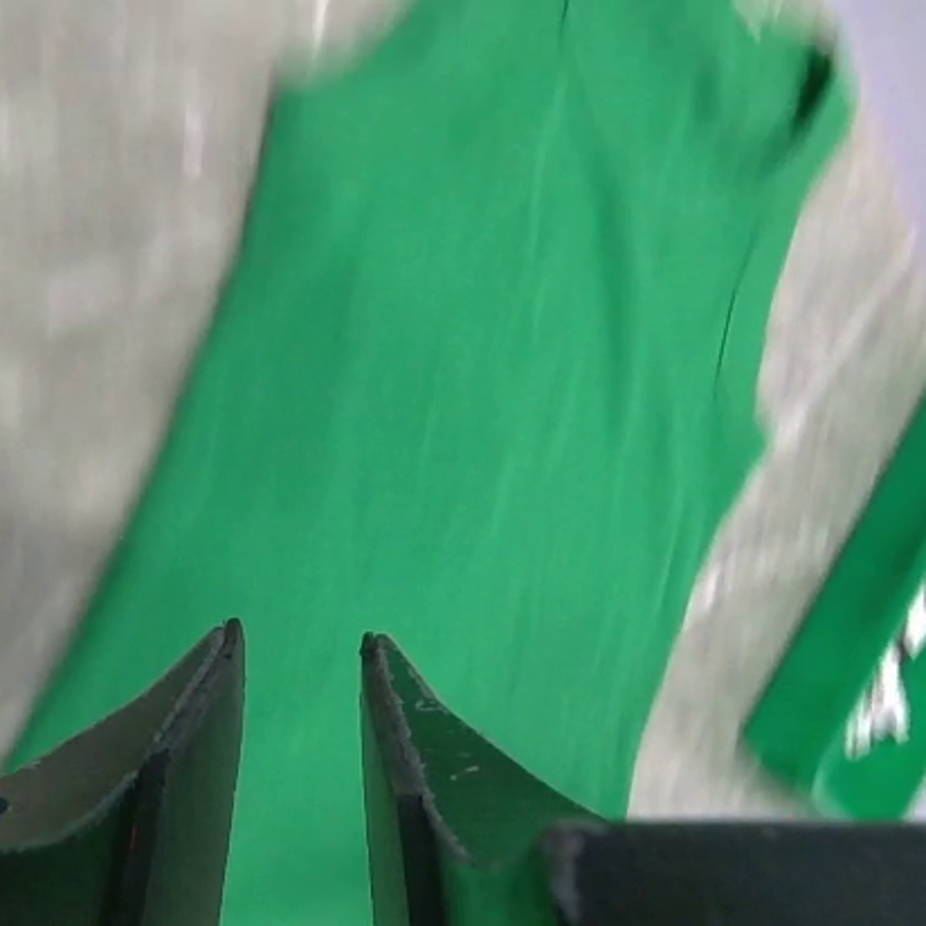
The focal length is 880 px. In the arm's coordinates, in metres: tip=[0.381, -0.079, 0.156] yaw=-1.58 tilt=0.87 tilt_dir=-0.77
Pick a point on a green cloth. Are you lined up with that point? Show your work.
Green cloth: pixel (466, 437)
Going straight down, the gripper lands at: (9, 493)
Error right in the image ≈ 0.184 m
Error up in the image ≈ -0.001 m
Image right, in the arm's axes = (cos(yaw), sin(yaw)) = (cos(-1.58), sin(-1.58)) = (-0.009, -1.000)
Image up, in the arm's axes = (-sin(yaw), cos(yaw)) = (1.000, -0.009)
Move = error right × image right + error up × image up = 0.184 × (-0.009, -1.000) + (-0.001) × (1.000, -0.009) = (-0.003, -0.184) m
Goal = tip + move = (0.381, -0.079) + (-0.003, -0.184) = (0.378, -0.263) m
Length of the move = √((-0.003)² + (-0.184)²) = 0.184 m
Lined up (within 0.02 m)? 0.184 ≥ 0.02, so no
